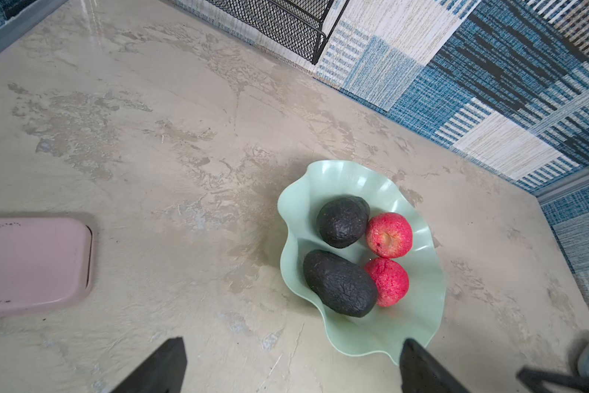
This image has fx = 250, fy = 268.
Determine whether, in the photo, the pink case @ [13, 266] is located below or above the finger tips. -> Above
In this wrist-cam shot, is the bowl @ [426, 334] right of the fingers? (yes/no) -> Yes
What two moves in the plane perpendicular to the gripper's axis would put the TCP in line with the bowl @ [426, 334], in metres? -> Right 0.148m, down 0.144m
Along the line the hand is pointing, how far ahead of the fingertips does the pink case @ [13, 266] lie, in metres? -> 0.090m
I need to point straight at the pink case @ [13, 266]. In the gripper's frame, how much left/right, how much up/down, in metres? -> Left 0.205m, down 0.030m
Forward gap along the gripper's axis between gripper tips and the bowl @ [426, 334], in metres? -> 0.122m
